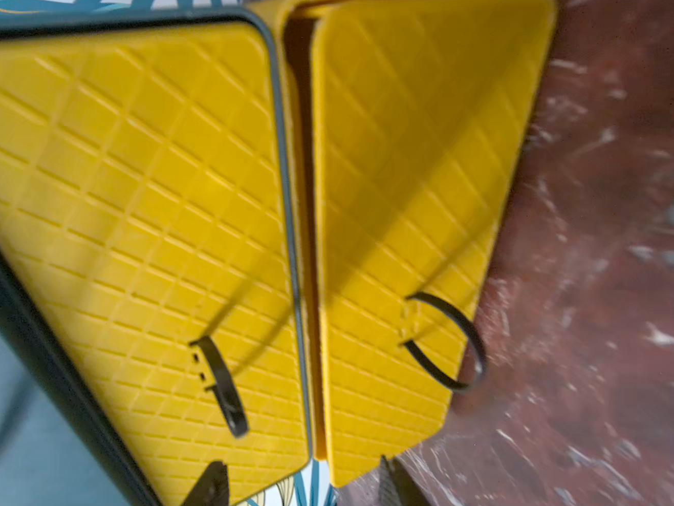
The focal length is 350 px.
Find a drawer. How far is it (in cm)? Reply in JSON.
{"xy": [103, 139], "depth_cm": 7.6}
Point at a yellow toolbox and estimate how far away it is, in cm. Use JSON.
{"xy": [209, 197], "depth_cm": 9.2}
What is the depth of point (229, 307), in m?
0.11
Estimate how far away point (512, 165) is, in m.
0.11
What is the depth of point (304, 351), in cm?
13.5
